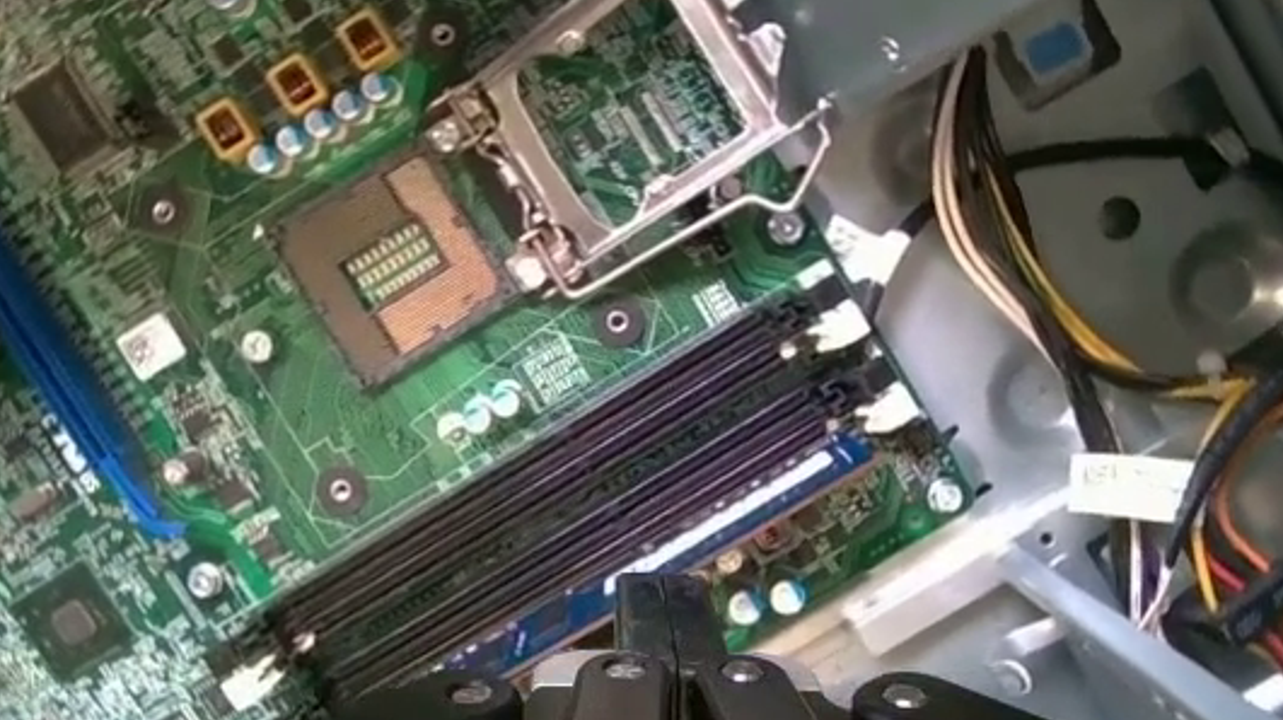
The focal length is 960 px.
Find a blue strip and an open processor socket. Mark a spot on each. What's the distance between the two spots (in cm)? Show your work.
Blue strip: at (701, 535), depth ≈ 19.4 cm
Open processor socket: at (387, 254), depth ≈ 21.5 cm
Offset in the image plane ≈ 9.0 cm
Depth offset = 21.5 - 19.4 = 2.1 cm
Total distance = √(offset in the image plane² + depth offset²) = √(9.0² + 2.1²) = 9.2 cm
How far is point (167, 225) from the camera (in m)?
0.216
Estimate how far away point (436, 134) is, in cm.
21.2
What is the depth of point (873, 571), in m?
0.232
